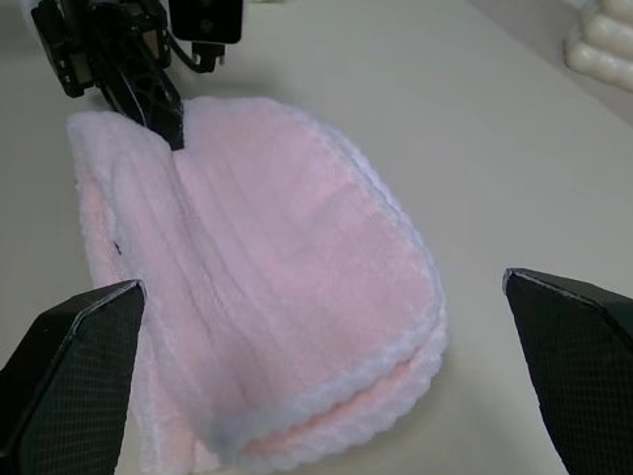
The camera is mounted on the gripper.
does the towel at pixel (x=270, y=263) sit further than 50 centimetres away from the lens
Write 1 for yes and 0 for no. 0
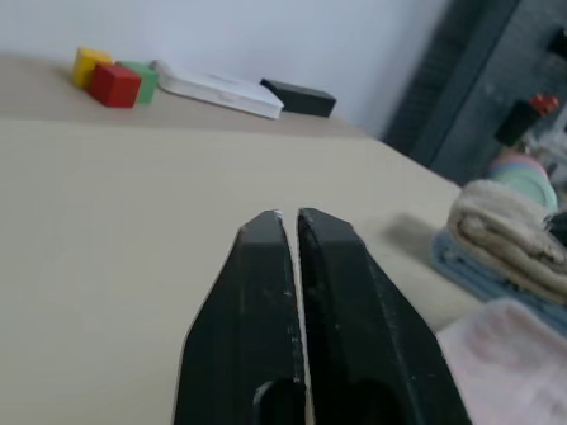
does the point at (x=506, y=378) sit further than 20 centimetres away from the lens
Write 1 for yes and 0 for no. 1
